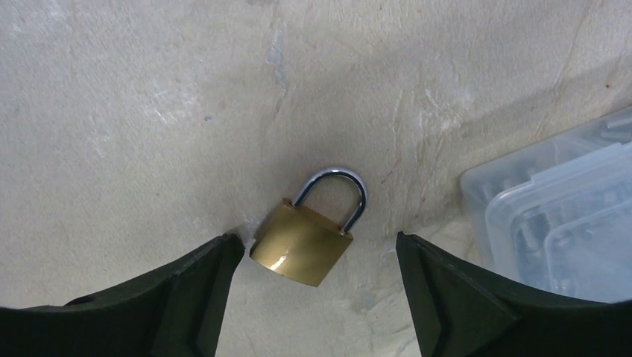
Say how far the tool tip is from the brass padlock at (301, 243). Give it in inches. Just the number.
0.3
